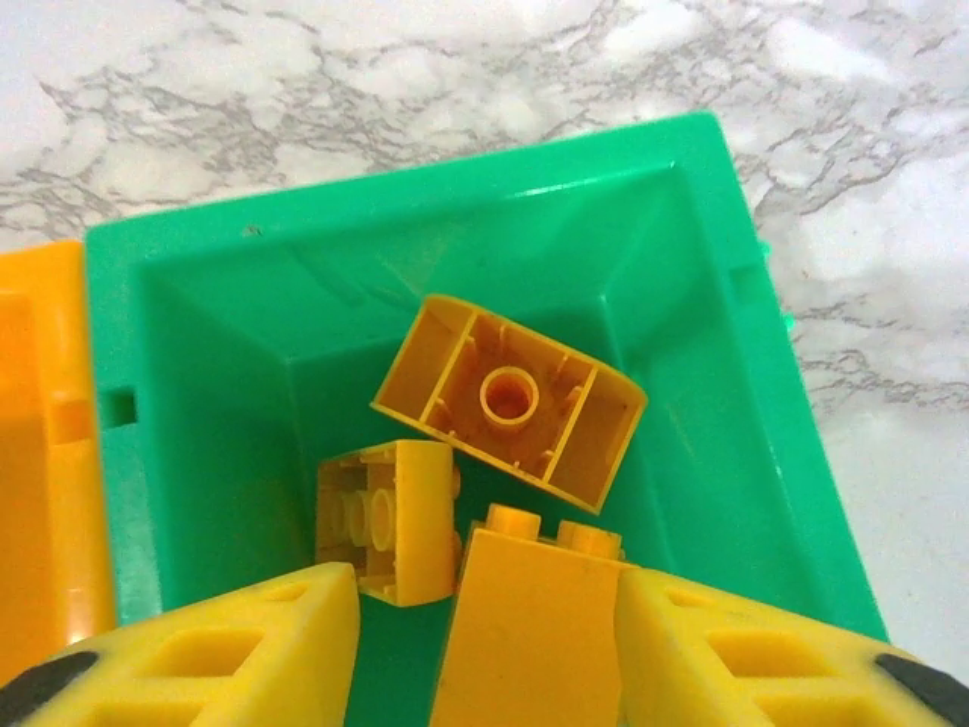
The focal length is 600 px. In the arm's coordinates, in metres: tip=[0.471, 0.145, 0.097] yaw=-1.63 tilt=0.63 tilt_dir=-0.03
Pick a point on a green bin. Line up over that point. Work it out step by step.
Green bin: pixel (712, 303)
Going straight down, the gripper lands at: (490, 583)
Offset right in the picture ≈ 0.042 m
Offset up in the picture ≈ 0.051 m
Picture right, in the arm's axes = (cos(yaw), sin(yaw)) = (cos(-1.63), sin(-1.63)) = (-0.059, -0.998)
Picture up, in the arm's axes = (-sin(yaw), cos(yaw)) = (0.998, -0.059)
Move = offset right * picture right + offset up * picture up = 0.042 * (-0.059, -0.998) + 0.051 * (0.998, -0.059) = (0.048, -0.045) m
Goal = tip + move = (0.471, 0.145) + (0.048, -0.045) = (0.519, 0.100) m
Length of the move = sqrt(0.048^2 + (-0.045)^2) = 0.066 m
Lined up to begin with (within 0.02 m)? 0.066 >= 0.02, so no
